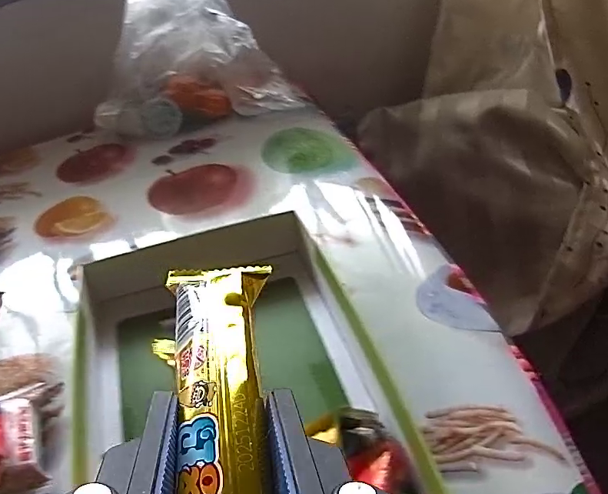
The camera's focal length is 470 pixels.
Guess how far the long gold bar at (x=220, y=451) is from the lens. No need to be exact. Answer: 10cm or so.
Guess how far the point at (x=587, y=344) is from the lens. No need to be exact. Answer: 58cm or so.
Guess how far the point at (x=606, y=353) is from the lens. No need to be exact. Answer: 58cm or so.
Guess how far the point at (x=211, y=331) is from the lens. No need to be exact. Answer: 13cm or so.
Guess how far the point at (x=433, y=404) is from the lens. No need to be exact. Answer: 23cm or so.
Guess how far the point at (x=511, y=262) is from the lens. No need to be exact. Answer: 56cm or so.
